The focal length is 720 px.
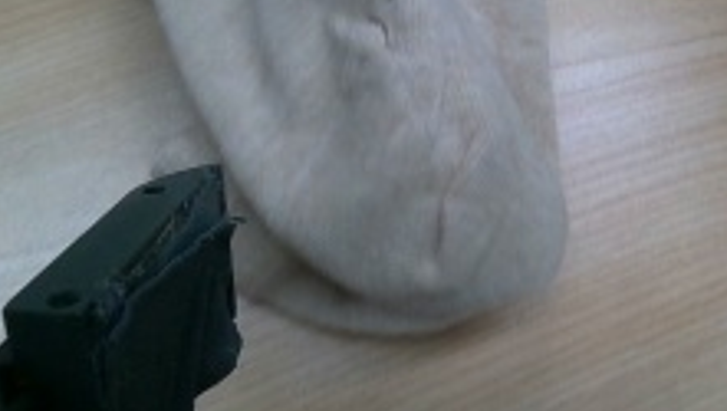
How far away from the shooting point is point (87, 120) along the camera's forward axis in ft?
0.487

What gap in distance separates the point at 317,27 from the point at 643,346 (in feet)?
0.308

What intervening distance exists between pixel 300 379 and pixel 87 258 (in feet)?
0.238

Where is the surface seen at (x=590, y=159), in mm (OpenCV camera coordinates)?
(51, -10, 157)

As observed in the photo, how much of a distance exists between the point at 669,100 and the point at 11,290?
0.145 meters

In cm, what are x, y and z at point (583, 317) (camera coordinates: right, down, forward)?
(4.7, 2.4, 14.8)

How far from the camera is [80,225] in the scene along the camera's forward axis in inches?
5.65

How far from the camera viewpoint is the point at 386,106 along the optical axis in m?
0.114

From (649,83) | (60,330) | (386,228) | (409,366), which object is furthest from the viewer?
(649,83)

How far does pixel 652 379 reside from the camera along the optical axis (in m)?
0.146

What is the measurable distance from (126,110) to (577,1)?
0.104 metres

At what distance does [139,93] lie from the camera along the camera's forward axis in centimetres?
15.1

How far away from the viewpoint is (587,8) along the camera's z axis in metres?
0.166

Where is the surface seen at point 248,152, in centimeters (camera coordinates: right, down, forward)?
(-1.9, -0.9, 12.6)

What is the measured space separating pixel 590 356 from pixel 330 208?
6.7 cm

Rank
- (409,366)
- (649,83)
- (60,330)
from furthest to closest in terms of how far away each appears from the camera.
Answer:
(649,83), (409,366), (60,330)

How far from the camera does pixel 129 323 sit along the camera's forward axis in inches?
2.81

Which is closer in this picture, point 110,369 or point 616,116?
point 110,369

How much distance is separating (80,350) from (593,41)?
136 millimetres

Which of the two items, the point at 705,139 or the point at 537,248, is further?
the point at 705,139

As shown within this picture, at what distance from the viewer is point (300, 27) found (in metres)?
0.125

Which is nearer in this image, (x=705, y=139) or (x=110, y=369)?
(x=110, y=369)

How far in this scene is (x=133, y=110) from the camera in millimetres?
150
